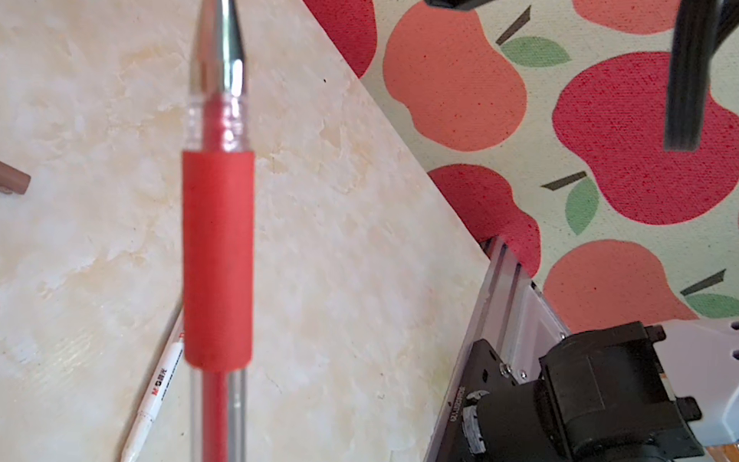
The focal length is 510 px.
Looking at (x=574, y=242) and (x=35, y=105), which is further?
(x=574, y=242)

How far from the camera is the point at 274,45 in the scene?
1.751 ft

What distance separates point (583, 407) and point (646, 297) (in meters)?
0.370

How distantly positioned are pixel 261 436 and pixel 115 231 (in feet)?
0.481

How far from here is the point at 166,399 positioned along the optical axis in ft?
0.868

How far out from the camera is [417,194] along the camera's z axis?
0.630m

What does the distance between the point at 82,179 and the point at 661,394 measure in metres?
0.386

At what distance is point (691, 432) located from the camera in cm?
38.9

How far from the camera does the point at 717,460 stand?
0.802 metres

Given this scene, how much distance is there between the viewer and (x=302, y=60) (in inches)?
22.19

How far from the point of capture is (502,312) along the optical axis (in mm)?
653

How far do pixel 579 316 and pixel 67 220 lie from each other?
0.674m

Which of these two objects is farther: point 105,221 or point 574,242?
point 574,242

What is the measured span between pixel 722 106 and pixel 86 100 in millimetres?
616

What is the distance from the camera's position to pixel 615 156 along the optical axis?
68.1 cm

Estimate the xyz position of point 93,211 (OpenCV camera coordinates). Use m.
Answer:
(-0.162, -0.011, 0.275)

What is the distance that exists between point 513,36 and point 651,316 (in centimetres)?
35.7

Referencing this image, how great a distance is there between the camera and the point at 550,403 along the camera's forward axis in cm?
44.0

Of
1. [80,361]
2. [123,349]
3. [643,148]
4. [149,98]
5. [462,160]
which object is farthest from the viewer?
[462,160]

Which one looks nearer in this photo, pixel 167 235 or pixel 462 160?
pixel 167 235

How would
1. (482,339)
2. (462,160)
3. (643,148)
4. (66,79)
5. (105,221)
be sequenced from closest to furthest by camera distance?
(105,221)
(66,79)
(482,339)
(643,148)
(462,160)

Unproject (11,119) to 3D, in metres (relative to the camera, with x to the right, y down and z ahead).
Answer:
(-0.205, -0.062, 0.255)

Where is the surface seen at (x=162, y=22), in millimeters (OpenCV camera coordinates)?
(-173, -167, 406)
